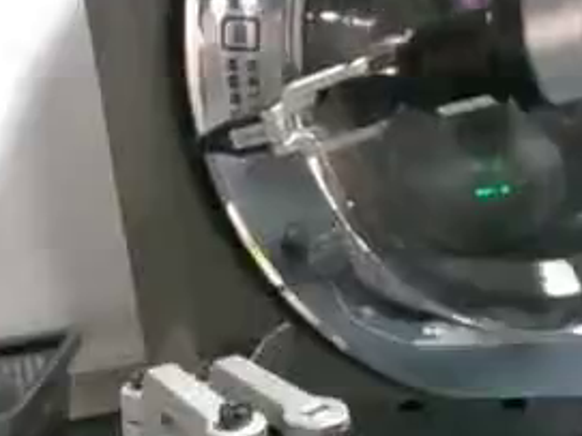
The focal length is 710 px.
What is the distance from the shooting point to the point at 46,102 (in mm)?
1285

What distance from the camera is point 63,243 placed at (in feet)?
4.429

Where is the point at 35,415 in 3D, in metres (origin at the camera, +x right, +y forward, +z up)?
(-0.317, 0.987, -0.248)

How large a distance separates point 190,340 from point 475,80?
1.367ft

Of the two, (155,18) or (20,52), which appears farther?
(20,52)

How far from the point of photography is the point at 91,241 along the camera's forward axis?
1.352 m

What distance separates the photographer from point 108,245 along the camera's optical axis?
1358mm

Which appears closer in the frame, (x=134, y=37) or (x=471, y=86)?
(x=471, y=86)

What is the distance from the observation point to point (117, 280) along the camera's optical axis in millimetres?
1374

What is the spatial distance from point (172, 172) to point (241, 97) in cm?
19.1

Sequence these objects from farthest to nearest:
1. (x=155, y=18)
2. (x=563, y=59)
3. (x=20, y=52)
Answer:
1. (x=20, y=52)
2. (x=155, y=18)
3. (x=563, y=59)

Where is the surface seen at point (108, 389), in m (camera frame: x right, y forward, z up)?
(-0.316, 1.361, -0.303)

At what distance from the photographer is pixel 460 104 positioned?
1.142ft

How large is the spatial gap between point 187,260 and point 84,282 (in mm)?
770

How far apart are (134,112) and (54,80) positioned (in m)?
0.709

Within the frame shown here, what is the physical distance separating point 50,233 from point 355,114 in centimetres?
108.2

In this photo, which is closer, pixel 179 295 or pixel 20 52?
pixel 179 295

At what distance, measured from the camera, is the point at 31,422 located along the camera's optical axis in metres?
0.969

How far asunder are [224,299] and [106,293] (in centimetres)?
77.5

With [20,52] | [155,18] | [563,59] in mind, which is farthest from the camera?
[20,52]

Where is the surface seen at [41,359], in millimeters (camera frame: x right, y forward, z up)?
(-373, 1185, -214)

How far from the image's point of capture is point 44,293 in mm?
1370

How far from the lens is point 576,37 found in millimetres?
296
